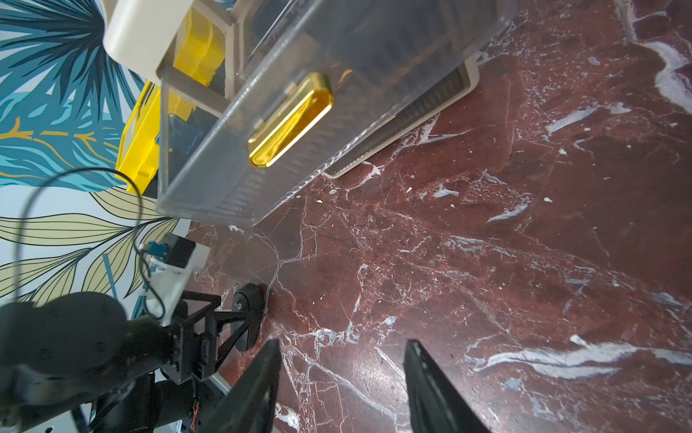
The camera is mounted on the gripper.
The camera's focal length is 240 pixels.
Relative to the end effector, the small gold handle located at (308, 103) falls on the left.
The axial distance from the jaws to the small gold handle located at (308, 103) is 41 mm.
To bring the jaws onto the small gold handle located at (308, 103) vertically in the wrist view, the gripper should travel 81 mm up.
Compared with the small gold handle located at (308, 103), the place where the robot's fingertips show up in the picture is lower.
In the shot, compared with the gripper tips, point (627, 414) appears lower.
